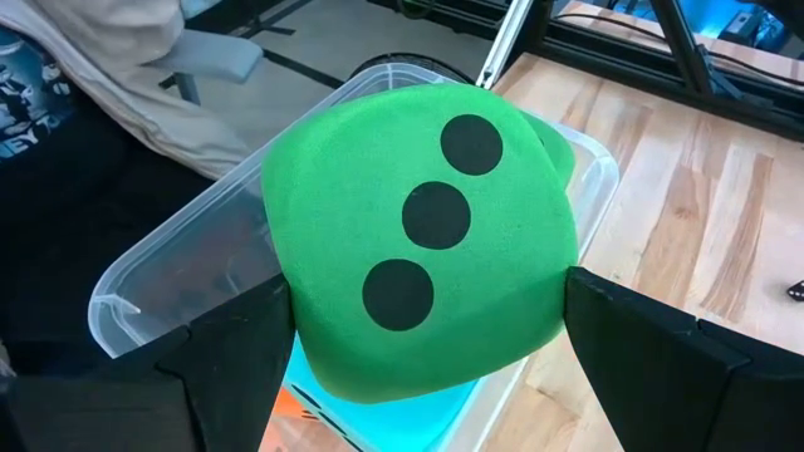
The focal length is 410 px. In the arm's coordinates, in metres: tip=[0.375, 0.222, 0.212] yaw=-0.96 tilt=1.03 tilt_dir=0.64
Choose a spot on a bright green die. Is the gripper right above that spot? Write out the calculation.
Bright green die: at (421, 239)
Where the gripper would land: (439, 293)
Error right in the image ~ -0.004 m
Error up in the image ~ 0.008 m
Image right, in the arm's axes = (cos(yaw), sin(yaw)) = (cos(-0.96), sin(-0.96)) = (0.574, -0.819)
Image up, in the arm's axes = (-sin(yaw), cos(yaw)) = (0.819, 0.574)
Move = error right * image right + error up * image up = -0.004 * (0.574, -0.819) + 0.008 * (0.819, 0.574) = (0.004, 0.008) m
Goal = tip + move = (0.375, 0.222) + (0.004, 0.008) = (0.379, 0.230) m
Distance to move = sqrt(0.004**2 + 0.008**2) = 0.009 m
Lined up (within 0.02 m)? 0.009 < 0.02, so yes
